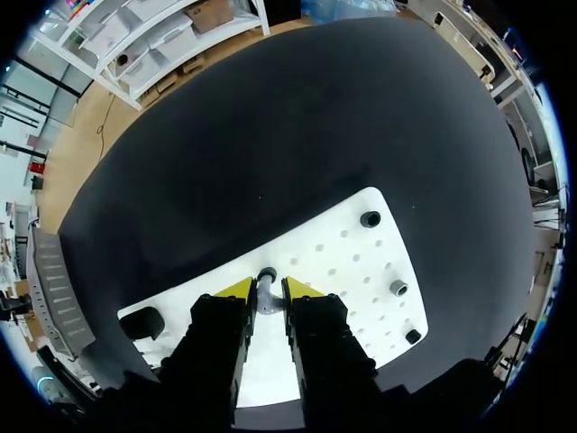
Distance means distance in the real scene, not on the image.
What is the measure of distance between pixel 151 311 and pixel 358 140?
0.233 meters

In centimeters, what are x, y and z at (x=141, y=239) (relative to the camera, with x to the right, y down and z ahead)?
(-13.3, 2.8, 15.1)

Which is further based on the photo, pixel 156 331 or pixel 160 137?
pixel 160 137

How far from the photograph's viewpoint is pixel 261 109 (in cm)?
14.7

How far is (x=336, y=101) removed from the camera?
14.0 centimetres

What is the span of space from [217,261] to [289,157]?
0.321 feet

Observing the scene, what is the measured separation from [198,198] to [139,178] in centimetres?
8.1

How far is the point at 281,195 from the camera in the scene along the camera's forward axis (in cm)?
14.0

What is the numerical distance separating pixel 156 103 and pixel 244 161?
0.147 m

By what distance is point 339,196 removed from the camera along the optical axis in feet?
0.443

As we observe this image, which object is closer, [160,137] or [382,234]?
[382,234]

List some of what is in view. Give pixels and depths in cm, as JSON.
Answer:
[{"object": "small grey earbud", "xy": [267, 299], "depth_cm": 9.4}, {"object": "board", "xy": [361, 262], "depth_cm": 12.4}]

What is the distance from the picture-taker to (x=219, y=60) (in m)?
0.160

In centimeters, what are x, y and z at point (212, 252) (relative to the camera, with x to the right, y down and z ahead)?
(-5.1, 3.3, 14.2)

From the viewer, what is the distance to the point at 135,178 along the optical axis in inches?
6.19

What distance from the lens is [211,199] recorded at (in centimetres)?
14.5

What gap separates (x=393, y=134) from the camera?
133 mm
